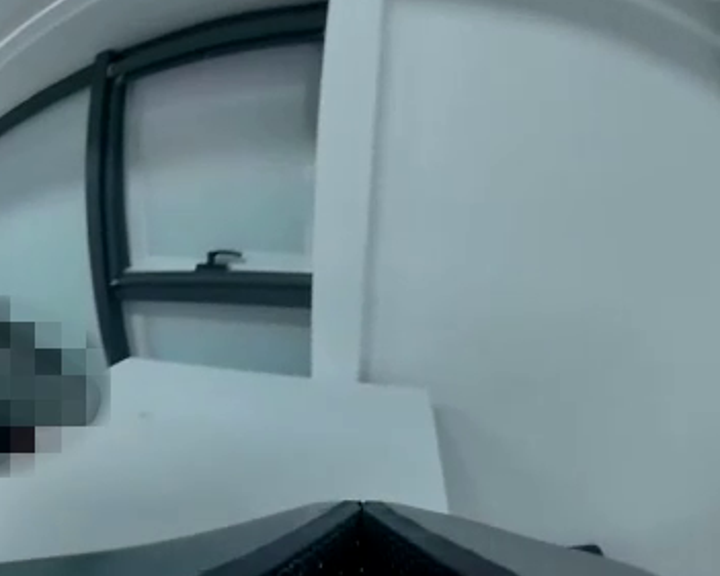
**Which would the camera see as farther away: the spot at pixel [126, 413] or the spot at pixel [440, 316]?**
spot at pixel [440, 316]

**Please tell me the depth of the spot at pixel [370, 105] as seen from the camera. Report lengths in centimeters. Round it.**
58

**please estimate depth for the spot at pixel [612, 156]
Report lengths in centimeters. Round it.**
56

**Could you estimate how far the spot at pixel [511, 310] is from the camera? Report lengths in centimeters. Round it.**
64

